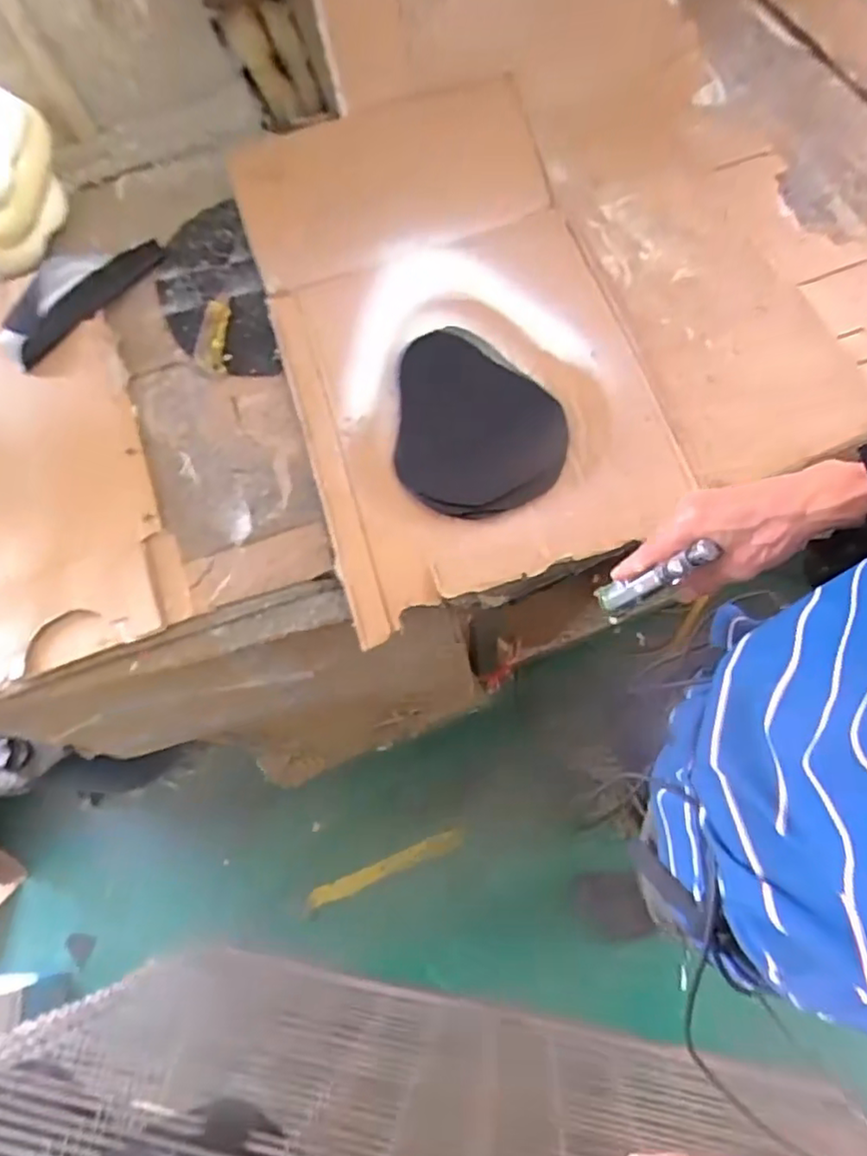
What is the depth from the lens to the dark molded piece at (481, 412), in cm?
87.8
